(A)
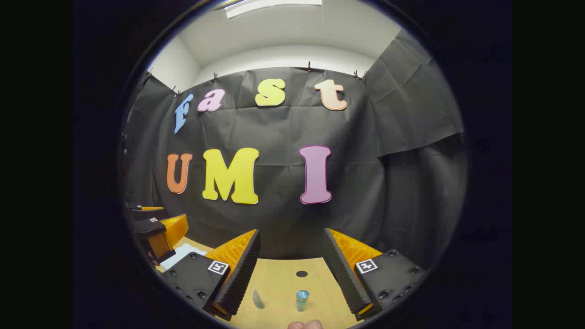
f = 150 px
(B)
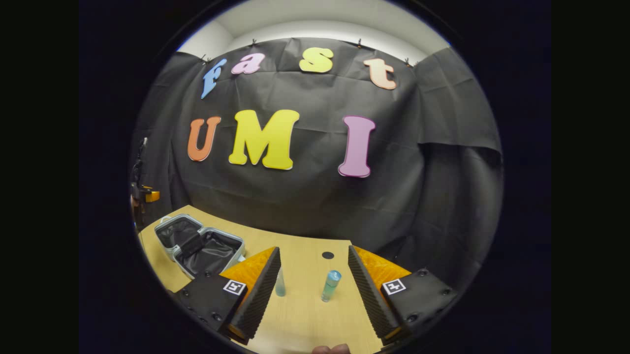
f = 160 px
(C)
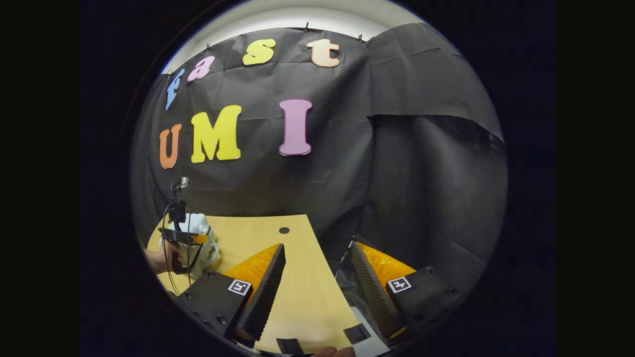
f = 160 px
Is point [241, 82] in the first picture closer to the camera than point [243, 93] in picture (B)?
No
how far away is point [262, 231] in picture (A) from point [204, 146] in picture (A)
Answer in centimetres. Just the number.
67.8
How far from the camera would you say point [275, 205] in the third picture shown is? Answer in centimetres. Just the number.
88.5
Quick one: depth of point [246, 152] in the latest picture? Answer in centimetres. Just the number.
75.6
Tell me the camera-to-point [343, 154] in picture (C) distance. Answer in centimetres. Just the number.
87.9
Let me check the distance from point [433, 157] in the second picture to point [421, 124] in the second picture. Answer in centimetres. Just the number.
22.8
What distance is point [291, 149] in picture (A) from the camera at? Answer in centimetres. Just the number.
78.9
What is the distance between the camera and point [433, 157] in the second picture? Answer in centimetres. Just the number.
71.9
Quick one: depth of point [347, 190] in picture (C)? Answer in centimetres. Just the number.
96.4
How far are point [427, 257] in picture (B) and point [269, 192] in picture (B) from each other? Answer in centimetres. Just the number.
96.9
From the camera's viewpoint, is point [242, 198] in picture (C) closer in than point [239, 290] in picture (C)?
No
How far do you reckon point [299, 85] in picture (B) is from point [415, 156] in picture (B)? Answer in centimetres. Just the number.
74.0
